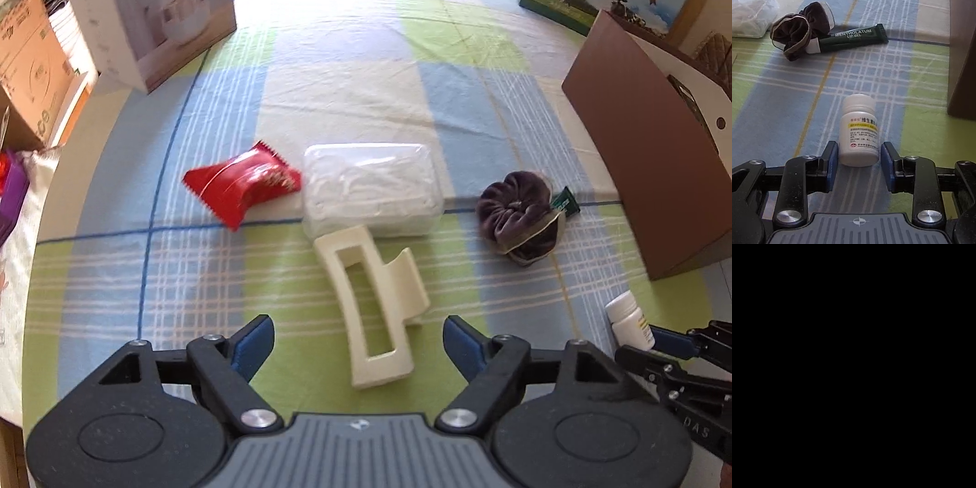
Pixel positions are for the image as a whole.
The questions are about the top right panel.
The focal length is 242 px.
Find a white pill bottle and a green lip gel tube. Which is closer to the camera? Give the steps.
White pill bottle: at (859, 131), depth ≈ 13.5 cm
Green lip gel tube: at (853, 36), depth ≈ 23.7 cm
Compare the depths: 13.5 < 23.7
Answer: white pill bottle
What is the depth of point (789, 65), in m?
0.24
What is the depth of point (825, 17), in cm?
23.1
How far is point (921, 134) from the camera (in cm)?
18.0
